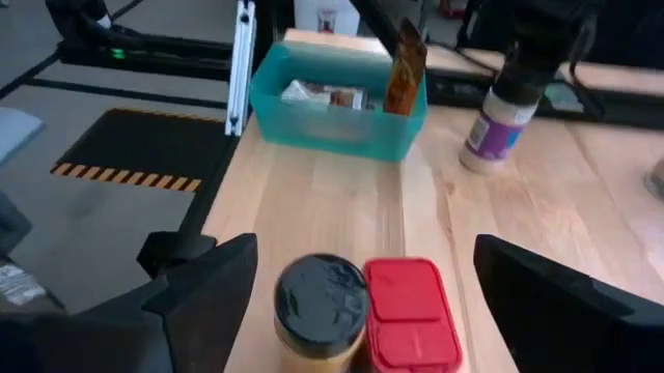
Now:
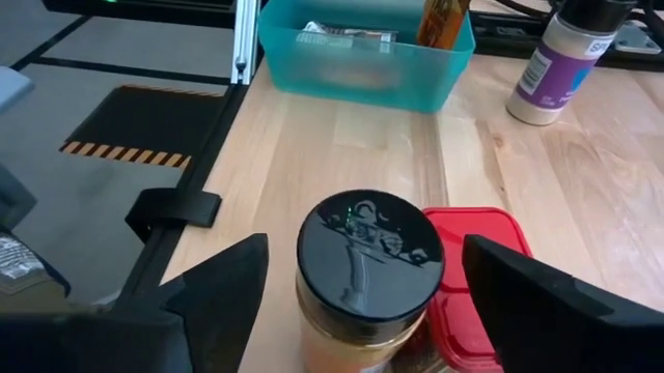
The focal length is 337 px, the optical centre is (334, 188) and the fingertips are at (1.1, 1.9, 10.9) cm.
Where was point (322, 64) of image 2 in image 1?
[303, 123]
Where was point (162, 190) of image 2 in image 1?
[166, 234]
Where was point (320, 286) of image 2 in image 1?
[287, 320]
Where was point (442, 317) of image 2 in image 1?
[375, 340]
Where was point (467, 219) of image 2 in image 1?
[401, 267]
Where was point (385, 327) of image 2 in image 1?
[330, 348]
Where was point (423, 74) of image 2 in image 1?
[387, 133]
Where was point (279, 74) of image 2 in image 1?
[267, 130]
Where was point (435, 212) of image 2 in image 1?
[375, 263]
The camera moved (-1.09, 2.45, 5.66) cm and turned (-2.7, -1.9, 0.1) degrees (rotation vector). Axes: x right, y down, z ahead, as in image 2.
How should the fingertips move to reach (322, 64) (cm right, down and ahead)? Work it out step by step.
Same point in image 1: (303, 123)
Lens distortion: small
Without the rotation = (303, 123) rotated by (2.7, 1.9, -0.1) degrees = (314, 107)
Parallax in y = 107 - 64 = 43 px
Pixels from centre = 107 - 188 = -81 px
Depth = (focal length · move down - pixels from centre · move ahead) / parallax = (337 · 2.45 - (-81) · 5.66) / 43 = (825.65 - (-458.46)) / 43 = 1284.11 / 43 = 29.9 cm
Right of the camera = (x - centre x) · depth / focal length = (322 - 334) · 29.9 / 337 = -1.1 cm
Down from the camera = (y - centre y) · depth / focal length = (64 - 188) · 29.9 / 337 = -11.0 cm
From the fingertips = (right, down, depth) - fingertips = (-1.1, -11.0, 29.9) - (1.1, 1.9, 10.9) = (-2.2, -12.9, 19.0) cm
Between the fingers? no
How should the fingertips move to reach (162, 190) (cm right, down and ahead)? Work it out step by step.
Same point in image 1: (166, 234)
Lens distortion: small
Without the rotation = (166, 234) rotated by (2.7, 1.9, -0.1) degrees = (181, 218)
Parallax in y = 218 - 190 = 28 px
Pixels from centre = 218 - 188 = 30 px
Depth = (focal length · move down - pixels from centre · move ahead) / parallax = (337 · 2.45 - 30 · 5.66) / 28 = (825.65 - 169.8) / 28 = 655.85 / 28 = 23.4 cm
Right of the camera = (x - centre x) · depth / focal length = (162 - 334) · 23.4 / 337 = -11.9 cm
Down from the camera = (y - centre y) · depth / focal length = (190 - 188) · 23.4 / 337 = 0.1 cm
From the fingertips = (right, down, depth) - fingertips = (-11.9, 0.1, 23.4) - (1.1, 1.9, 10.9) = (-13.0, -1.8, 12.5) cm
Between the fingers? no
